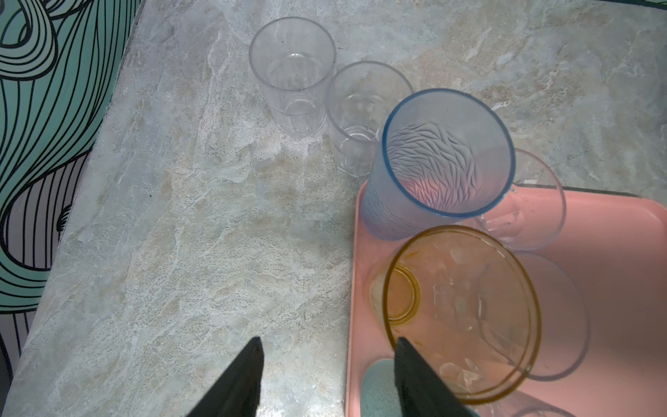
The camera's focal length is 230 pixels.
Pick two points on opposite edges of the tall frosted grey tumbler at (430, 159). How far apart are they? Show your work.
Real span ≈ 8.1 cm
Edges: (410, 95), (450, 223)
Span in the image = sqrt((450 - 410)^2 + (223 - 95)^2) = 134 px
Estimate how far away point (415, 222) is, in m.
0.154
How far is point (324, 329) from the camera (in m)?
0.248
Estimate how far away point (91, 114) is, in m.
0.336
